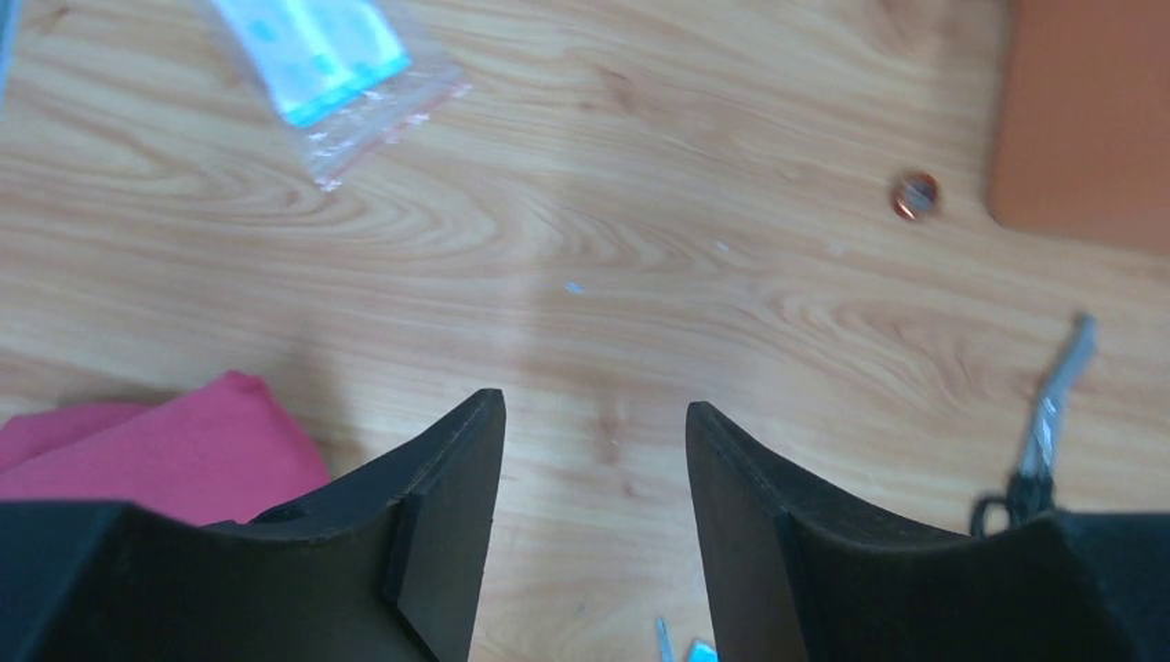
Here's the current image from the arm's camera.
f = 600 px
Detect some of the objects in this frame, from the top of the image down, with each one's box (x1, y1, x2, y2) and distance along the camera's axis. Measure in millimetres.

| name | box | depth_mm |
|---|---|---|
| clear plastic bag | [197, 0, 466, 190] | 294 |
| brown cardboard box | [988, 0, 1170, 252] | 270 |
| small copper ring | [890, 171, 941, 222] | 325 |
| scissors | [970, 314, 1095, 538] | 338 |
| pink cloth | [0, 372, 328, 525] | 241 |

